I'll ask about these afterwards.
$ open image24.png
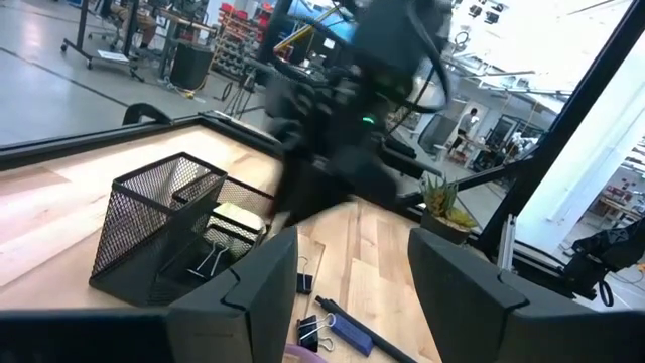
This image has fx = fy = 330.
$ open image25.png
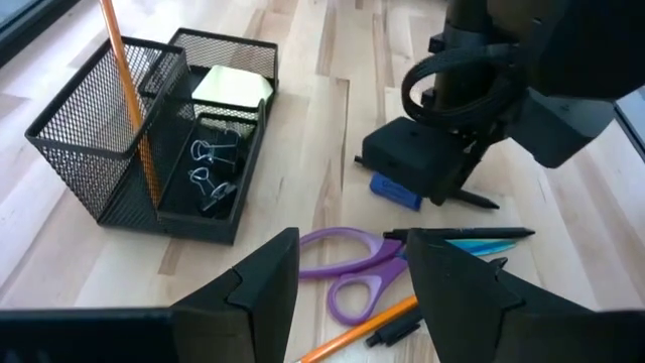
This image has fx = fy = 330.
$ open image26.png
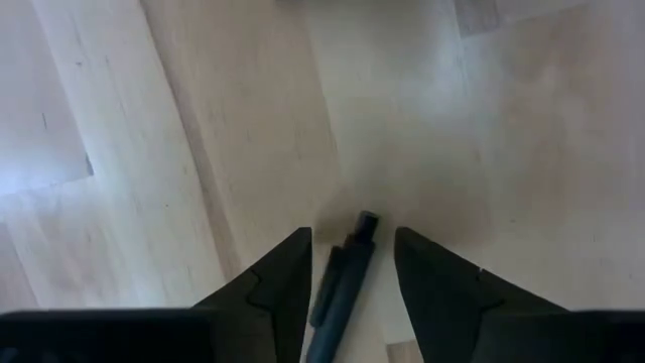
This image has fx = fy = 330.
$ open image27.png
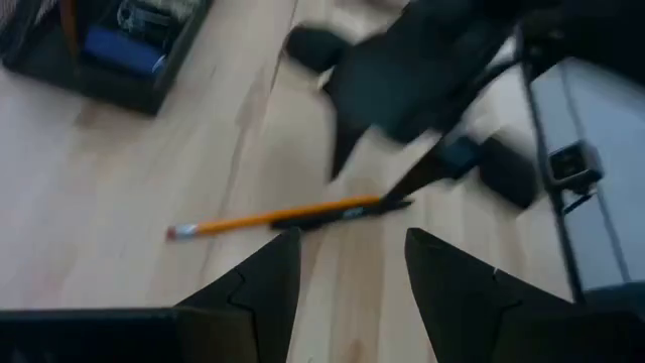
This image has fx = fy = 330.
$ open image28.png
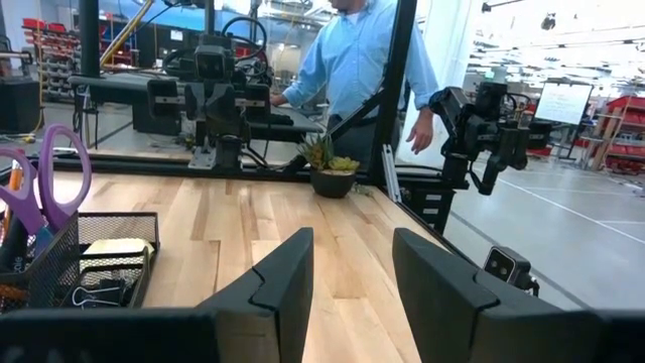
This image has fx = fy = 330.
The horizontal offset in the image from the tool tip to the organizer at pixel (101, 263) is 10in to the left.
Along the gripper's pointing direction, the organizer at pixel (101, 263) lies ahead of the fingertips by 8in.
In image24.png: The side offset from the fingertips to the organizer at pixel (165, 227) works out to 5in to the left.
